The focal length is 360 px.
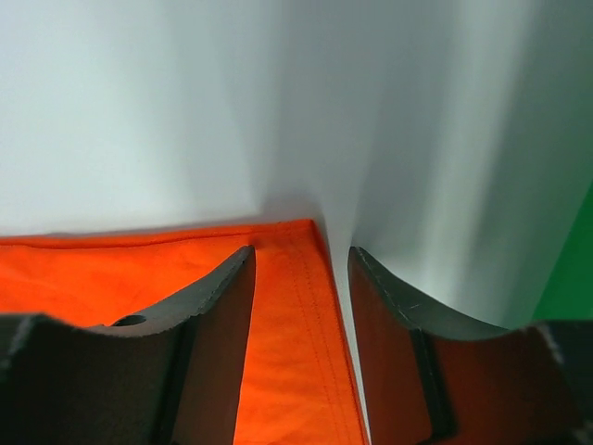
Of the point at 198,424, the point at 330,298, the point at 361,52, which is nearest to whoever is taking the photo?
the point at 198,424

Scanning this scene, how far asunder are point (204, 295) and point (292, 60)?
8.3cm

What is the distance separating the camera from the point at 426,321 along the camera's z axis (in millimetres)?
77

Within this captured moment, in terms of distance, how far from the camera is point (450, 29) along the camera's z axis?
11.2cm

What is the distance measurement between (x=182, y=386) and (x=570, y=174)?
139 mm

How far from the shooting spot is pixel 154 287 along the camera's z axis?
0.18 m

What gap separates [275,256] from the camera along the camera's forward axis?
155 mm

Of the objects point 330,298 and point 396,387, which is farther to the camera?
point 330,298

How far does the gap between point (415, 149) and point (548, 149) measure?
44mm

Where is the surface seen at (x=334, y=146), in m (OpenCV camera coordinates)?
(0.014, -0.029, 0.137)

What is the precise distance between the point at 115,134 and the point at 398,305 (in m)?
0.13

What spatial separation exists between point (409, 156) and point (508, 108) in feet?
0.12

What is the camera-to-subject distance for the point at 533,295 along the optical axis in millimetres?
151

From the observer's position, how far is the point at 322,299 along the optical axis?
6.46 inches

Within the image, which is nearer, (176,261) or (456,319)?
(456,319)

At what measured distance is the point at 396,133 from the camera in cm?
13.1

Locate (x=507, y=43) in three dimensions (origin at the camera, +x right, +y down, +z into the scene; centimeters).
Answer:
(6.7, -5.8, 11.3)

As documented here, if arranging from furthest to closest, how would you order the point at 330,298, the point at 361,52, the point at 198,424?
the point at 330,298
the point at 361,52
the point at 198,424

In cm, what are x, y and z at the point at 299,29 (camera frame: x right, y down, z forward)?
(0.1, -6.4, 11.7)

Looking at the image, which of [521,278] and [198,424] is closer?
[198,424]

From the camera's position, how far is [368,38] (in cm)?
11.7

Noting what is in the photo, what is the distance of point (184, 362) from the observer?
67 mm

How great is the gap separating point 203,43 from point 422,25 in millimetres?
73
